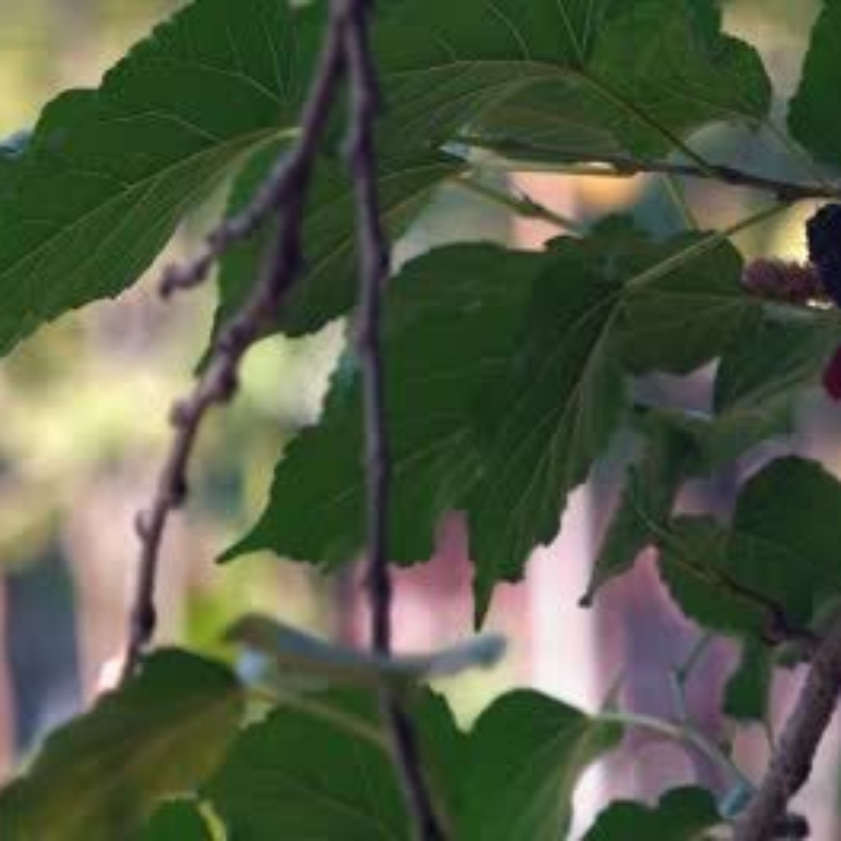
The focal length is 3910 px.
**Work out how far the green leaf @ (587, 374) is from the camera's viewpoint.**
71.1 cm

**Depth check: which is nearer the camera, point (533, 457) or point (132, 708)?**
point (132, 708)

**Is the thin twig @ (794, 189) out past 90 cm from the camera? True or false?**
false

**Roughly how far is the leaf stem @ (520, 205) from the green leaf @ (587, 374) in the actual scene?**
6.2 cm

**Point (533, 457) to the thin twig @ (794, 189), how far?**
6.8 cm

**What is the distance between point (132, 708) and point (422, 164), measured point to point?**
15.2 cm

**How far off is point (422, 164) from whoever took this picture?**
68.6 cm

